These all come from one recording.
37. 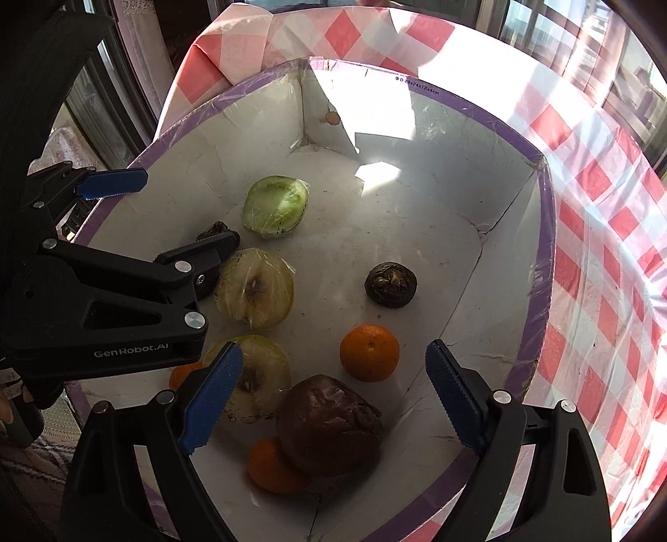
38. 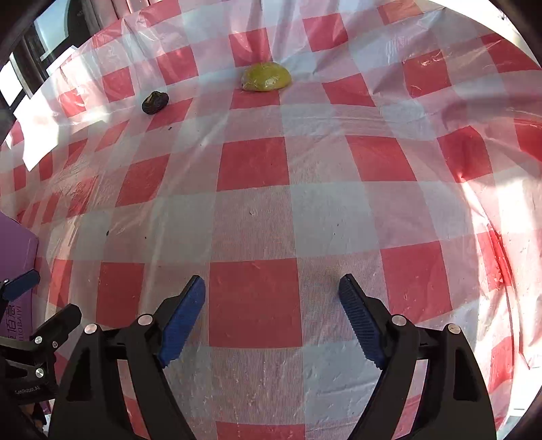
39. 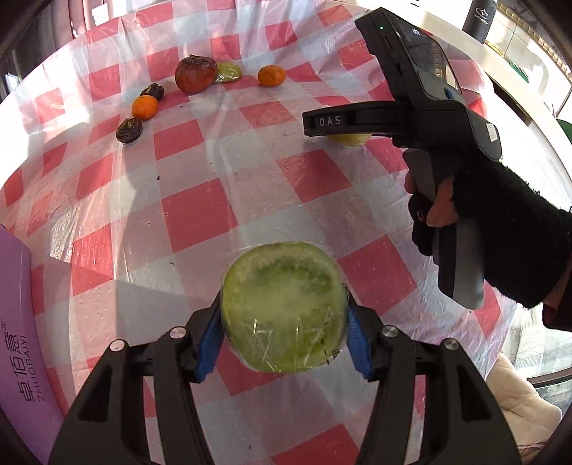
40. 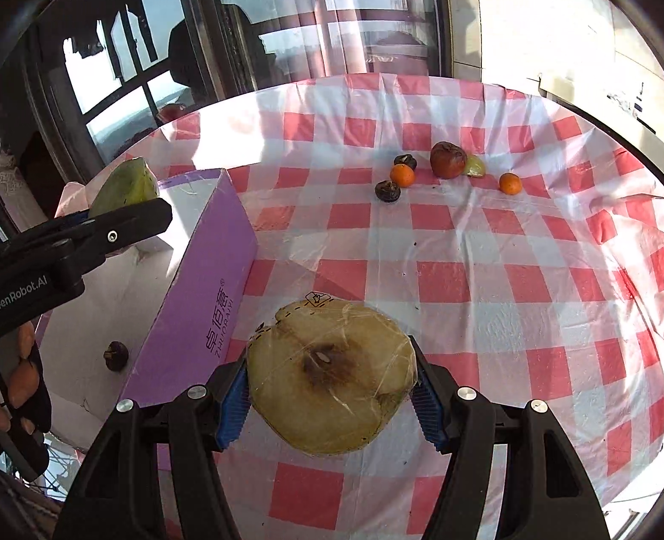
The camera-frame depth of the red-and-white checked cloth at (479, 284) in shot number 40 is 10.2 in.
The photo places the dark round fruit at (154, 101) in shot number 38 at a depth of 8.4 in.
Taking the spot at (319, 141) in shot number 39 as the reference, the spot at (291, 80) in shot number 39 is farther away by 3.0 in.
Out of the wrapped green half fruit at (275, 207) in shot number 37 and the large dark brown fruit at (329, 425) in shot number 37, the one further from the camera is the wrapped green half fruit.
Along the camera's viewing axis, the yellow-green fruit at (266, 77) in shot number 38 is 8.2 in out.
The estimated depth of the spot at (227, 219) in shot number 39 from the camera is 6.8 in.
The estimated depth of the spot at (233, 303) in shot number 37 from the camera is 7.2 in.
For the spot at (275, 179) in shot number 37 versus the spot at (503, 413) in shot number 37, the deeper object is the spot at (275, 179) in shot number 37.
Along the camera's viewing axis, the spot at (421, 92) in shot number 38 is 5.5 in out.
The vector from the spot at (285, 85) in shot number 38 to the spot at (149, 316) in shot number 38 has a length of 10.5 in.
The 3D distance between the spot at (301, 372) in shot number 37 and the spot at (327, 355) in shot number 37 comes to 1.0 in.
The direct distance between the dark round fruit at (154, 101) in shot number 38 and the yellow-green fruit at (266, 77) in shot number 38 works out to 6.0 in.
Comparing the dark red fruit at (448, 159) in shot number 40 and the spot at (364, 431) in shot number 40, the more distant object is the dark red fruit at (448, 159) in shot number 40.
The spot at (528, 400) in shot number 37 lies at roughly 6.7 in from the camera.
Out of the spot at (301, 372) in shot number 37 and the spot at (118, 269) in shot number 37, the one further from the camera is the spot at (301, 372) in shot number 37.
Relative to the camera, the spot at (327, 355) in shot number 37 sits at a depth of 7.7 in.
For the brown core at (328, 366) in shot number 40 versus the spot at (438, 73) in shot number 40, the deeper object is the spot at (438, 73) in shot number 40.
